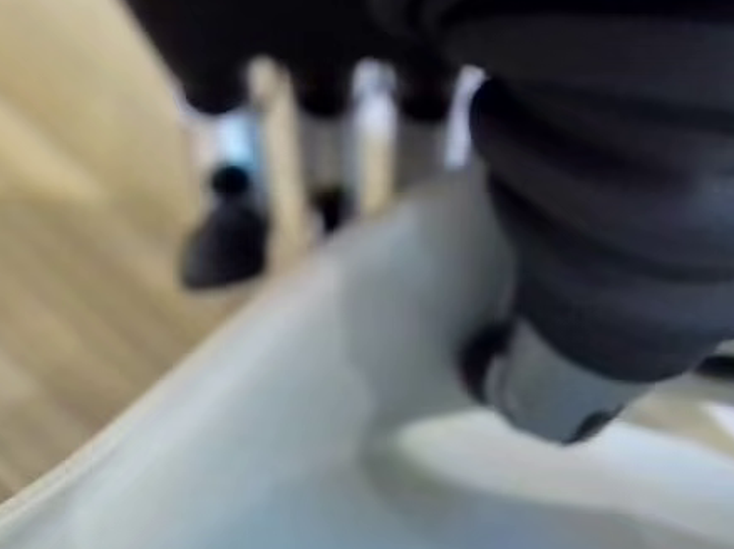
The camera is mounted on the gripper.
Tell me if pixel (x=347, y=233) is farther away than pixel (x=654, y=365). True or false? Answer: true
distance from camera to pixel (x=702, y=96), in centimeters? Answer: The range from the camera to pixel (x=702, y=96) is 5.3cm.
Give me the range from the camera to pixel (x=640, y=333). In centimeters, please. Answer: The estimated depth of pixel (x=640, y=333) from the camera is 7.7cm.
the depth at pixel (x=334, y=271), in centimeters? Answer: The scene depth at pixel (x=334, y=271) is 10.7cm.
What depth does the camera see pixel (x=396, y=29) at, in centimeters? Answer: The distance between the lens and pixel (x=396, y=29) is 7.3cm.
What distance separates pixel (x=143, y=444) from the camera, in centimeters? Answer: From the viewpoint of this photo, pixel (x=143, y=444) is 11.1cm away.
